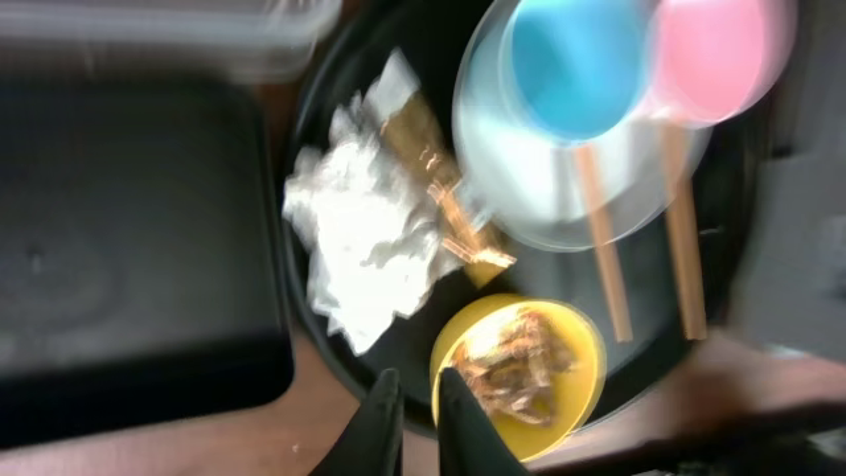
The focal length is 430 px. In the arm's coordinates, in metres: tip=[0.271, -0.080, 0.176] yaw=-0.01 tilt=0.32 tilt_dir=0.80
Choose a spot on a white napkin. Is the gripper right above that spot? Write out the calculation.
White napkin: at (364, 245)
Where the gripper would land: (360, 235)
Offset right in the picture ≈ 0.002 m
Offset up in the picture ≈ -0.006 m
Picture right, in the arm's axes = (cos(yaw), sin(yaw)) = (cos(-0.01), sin(-0.01)) = (1.000, -0.010)
Picture up, in the arm's axes = (-sin(yaw), cos(yaw)) = (0.010, 1.000)
Move = offset right × picture right + offset up × picture up = 0.002 × (1.000, -0.010) + (-0.006) × (0.010, 1.000) = (0.002, -0.006) m
Target = tip + move = (0.271, -0.080) + (0.002, -0.006) = (0.273, -0.086) m
Length of the move = √(0.002² + (-0.006)²) = 0.006 m
Lined up (within 0.02 m)? 0.006 < 0.02, so yes
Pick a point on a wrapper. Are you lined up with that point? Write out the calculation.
Wrapper: at (443, 185)
Where the gripper would land: (360, 235)
Offset right in the picture ≈ 0.048 m
Offset up in the picture ≈ 0.028 m
Picture right, in the arm's axes = (cos(yaw), sin(yaw)) = (cos(-0.01), sin(-0.01)) = (1.000, -0.010)
Picture up, in the arm's axes = (-sin(yaw), cos(yaw)) = (0.010, 1.000)
Move = offset right × picture right + offset up × picture up = 0.048 × (1.000, -0.010) + 0.028 × (0.010, 1.000) = (0.048, 0.028) m
Target = tip + move = (0.271, -0.080) + (0.048, 0.028) = (0.319, -0.052) m
Length of the move = √(0.048² + 0.028²) = 0.056 m
Lined up (within 0.02 m)? 0.056 ≥ 0.02, so no
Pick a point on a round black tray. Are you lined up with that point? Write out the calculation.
Round black tray: at (549, 277)
Where the gripper would land: (360, 235)
Offset right in the picture ≈ 0.143 m
Offset up in the picture ≈ -0.046 m
Picture right, in the arm's axes = (cos(yaw), sin(yaw)) = (cos(-0.01), sin(-0.01)) = (1.000, -0.010)
Picture up, in the arm's axes = (-sin(yaw), cos(yaw)) = (0.010, 1.000)
Move = offset right × picture right + offset up × picture up = 0.143 × (1.000, -0.010) + (-0.046) × (0.010, 1.000) = (0.143, -0.047) m
Target = tip + move = (0.271, -0.080) + (0.143, -0.047) = (0.414, -0.127) m
Length of the move = √(0.143² + (-0.047)²) = 0.151 m
Lined up (within 0.02 m)? 0.151 ≥ 0.02, so no
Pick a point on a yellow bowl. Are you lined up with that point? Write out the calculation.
Yellow bowl: at (521, 370)
Where the gripper would land: (360, 235)
Offset right in the picture ≈ 0.113 m
Offset up in the picture ≈ -0.107 m
Picture right, in the arm's axes = (cos(yaw), sin(yaw)) = (cos(-0.01), sin(-0.01)) = (1.000, -0.010)
Picture up, in the arm's axes = (-sin(yaw), cos(yaw)) = (0.010, 1.000)
Move = offset right × picture right + offset up × picture up = 0.113 × (1.000, -0.010) + (-0.107) × (0.010, 1.000) = (0.112, -0.108) m
Target = tip + move = (0.271, -0.080) + (0.112, -0.108) = (0.383, -0.188) m
Length of the move = √(0.112² + (-0.108)²) = 0.156 m
Lined up (within 0.02 m)? 0.156 ≥ 0.02, so no
